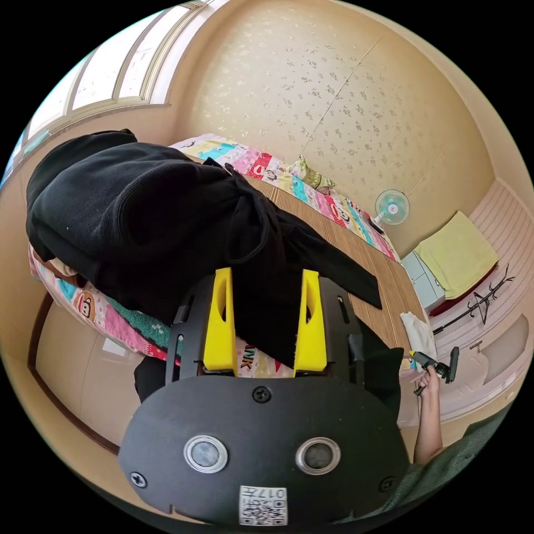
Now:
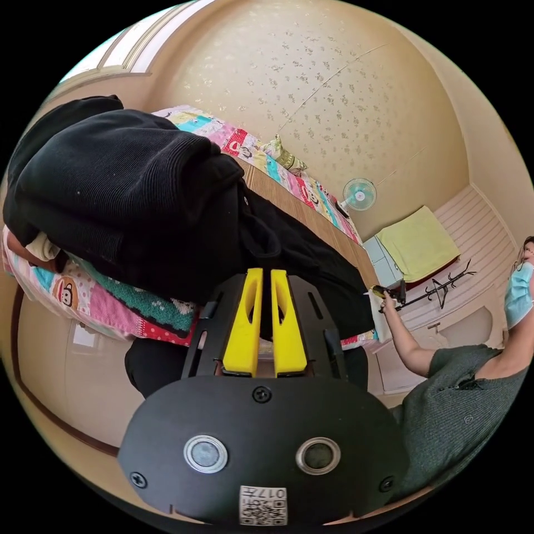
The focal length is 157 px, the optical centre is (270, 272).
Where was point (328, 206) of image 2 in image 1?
[361, 222]
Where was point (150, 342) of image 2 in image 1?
[158, 361]
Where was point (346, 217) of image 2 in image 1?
[381, 233]
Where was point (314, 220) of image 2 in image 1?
[345, 239]
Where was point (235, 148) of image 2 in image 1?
[259, 172]
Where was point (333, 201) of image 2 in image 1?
[366, 217]
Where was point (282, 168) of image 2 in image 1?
[310, 187]
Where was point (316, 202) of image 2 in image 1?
[347, 219]
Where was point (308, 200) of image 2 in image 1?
[338, 218]
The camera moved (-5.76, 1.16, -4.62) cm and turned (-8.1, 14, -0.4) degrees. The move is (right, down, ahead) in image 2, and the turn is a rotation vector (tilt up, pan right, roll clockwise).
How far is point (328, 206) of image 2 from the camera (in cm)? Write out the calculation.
In image 1: (361, 222)
Lens distortion: too large to triangulate
Depth by eye ≈ 161.6 cm
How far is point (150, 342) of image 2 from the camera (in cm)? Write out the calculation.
In image 1: (158, 361)
Lens distortion: too large to triangulate
Depth by eye ≈ 28.5 cm
